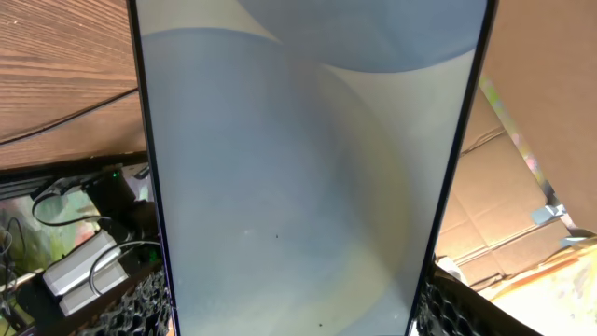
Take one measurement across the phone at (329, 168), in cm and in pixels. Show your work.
Real size ≈ 7.6 cm
Edge pixels: (150, 168), (454, 168)
Size in the image = 454 - 150 = 304 px
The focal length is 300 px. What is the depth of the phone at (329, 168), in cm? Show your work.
Depth = focal length * real size / size in the image = 300 * 7.6 / 304 = 7.5 cm
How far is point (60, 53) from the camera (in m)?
0.262
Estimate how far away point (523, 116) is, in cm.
75.9
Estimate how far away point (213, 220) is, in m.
0.081
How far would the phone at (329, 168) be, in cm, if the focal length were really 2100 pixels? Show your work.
Depth = focal length * real size / size in the image = 2100 * 7.6 / 304 = 52.5 cm
